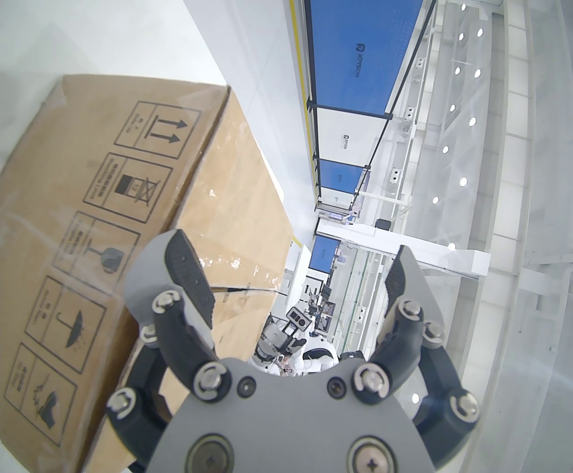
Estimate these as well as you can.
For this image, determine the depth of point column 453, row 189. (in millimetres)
4971 mm

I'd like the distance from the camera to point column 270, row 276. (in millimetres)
312 mm

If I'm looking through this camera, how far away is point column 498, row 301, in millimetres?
3826 mm

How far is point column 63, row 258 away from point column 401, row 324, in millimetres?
164 mm

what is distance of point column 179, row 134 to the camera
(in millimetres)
117 mm

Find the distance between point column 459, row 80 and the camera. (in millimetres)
5174 mm

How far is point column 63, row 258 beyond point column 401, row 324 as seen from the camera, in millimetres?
31 mm

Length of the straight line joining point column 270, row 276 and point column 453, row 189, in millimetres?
6163 mm

